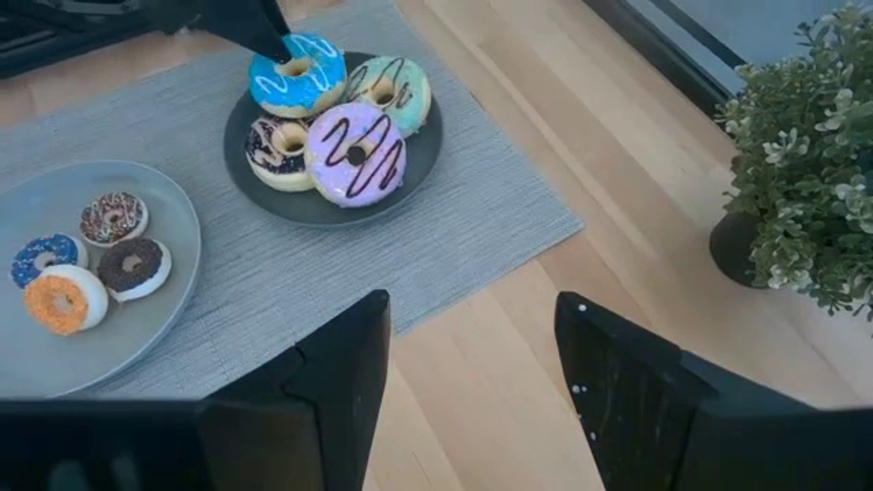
Tell me whether the blue donut @ (298, 96) is left or right of the end effector. left
State the distance between the gripper fingertips and the chocolate donut @ (134, 266). Measure in m. 0.331
Along the tool's pointing axis, how far past the tip is the dark plate @ (302, 206)? Measure in m. 0.264
Relative to the hand, does the dark plate @ (302, 206) fall on the left or right? left
How far ahead along the tool axis is the blue donut @ (298, 96) from the TCP? Measure in m. 0.290
